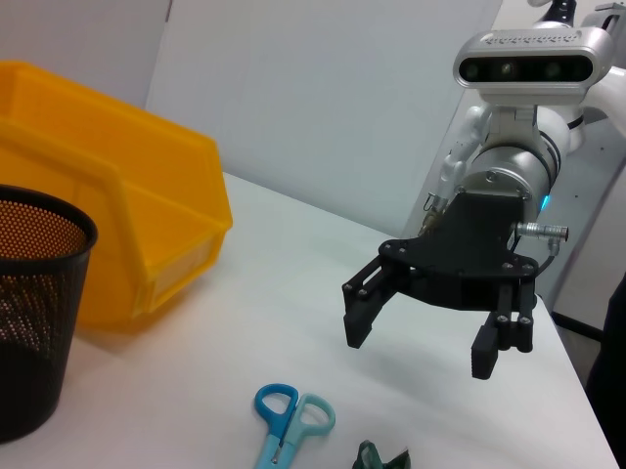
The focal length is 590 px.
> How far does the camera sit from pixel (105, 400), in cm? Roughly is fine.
35 centimeters.
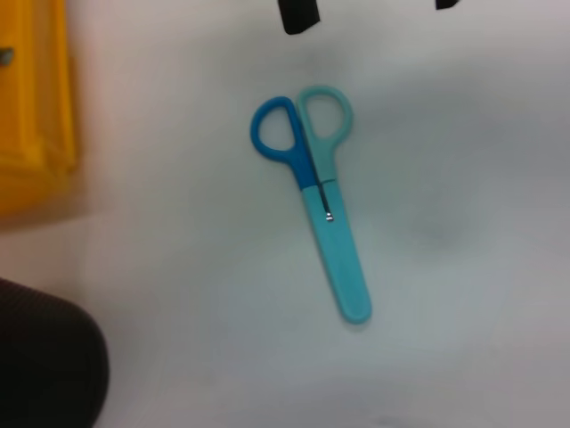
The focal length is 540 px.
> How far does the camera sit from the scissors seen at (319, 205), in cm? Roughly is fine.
27 centimeters.
